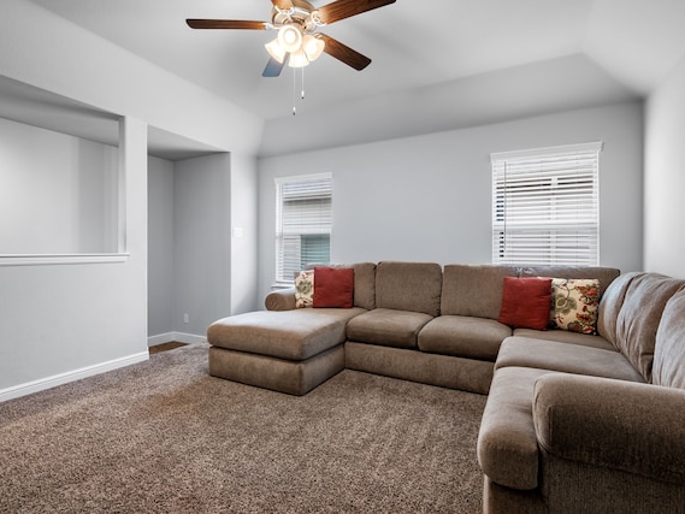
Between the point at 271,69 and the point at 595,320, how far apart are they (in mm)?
2979

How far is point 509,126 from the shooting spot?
3565mm

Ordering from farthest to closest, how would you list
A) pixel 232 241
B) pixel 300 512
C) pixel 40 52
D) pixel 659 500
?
pixel 232 241, pixel 40 52, pixel 300 512, pixel 659 500

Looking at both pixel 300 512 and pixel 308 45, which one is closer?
pixel 300 512

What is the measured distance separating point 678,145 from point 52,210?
5.22 m

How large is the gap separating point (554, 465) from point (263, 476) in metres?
1.23

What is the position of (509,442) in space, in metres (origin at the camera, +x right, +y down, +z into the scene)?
(0.54, 0.60, 1.18)

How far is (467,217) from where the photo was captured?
3742mm

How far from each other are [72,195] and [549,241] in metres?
4.82

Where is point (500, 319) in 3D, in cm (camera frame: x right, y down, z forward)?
(131, 52, 301)

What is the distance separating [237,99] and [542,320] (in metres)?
3.60

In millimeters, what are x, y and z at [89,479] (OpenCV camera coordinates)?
(-1175, 1032, 1630)

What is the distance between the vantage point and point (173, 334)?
4.66 m

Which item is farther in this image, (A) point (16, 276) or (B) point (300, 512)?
(A) point (16, 276)

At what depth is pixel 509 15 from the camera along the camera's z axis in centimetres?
243

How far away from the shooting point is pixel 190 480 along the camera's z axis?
5.36 feet

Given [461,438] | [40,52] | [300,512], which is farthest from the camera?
[40,52]

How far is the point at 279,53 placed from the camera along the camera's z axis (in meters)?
2.21

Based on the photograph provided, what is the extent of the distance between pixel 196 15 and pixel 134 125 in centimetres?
127

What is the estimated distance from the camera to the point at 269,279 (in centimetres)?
484

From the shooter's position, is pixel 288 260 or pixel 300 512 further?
pixel 288 260

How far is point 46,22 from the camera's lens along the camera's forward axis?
235cm

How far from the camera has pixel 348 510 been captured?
1462 mm
